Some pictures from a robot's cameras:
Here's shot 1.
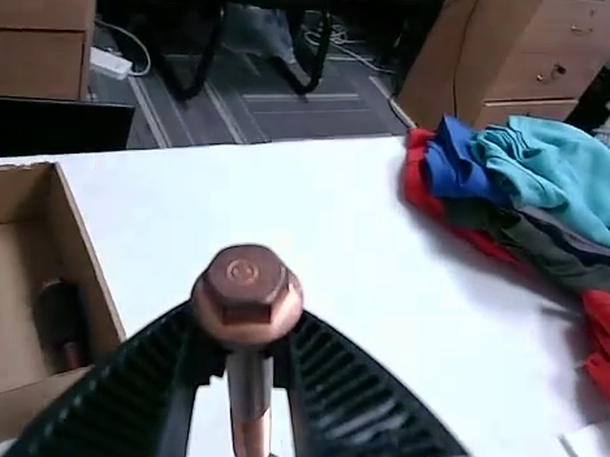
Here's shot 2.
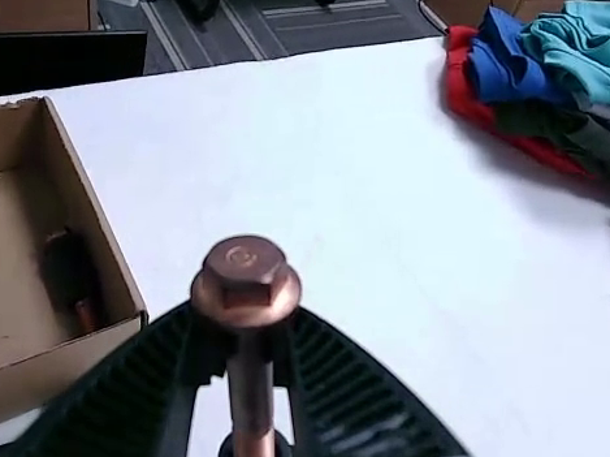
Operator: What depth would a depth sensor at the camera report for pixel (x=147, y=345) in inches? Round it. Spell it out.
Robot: four inches
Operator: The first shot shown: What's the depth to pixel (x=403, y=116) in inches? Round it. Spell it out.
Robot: eighty-two inches
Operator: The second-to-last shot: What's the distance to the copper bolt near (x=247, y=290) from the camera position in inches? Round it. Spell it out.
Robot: four inches
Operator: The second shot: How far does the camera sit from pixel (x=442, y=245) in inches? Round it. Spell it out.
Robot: fifteen inches
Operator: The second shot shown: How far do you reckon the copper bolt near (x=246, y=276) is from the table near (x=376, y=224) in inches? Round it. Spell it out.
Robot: eleven inches
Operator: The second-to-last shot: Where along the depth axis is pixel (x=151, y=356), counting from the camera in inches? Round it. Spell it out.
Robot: four inches
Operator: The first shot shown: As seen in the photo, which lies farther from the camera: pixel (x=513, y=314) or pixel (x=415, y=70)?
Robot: pixel (x=415, y=70)
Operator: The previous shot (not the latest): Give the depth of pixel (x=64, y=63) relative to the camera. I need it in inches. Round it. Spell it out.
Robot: forty-six inches
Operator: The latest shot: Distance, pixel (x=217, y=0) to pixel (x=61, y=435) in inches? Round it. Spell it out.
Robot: sixty-four inches
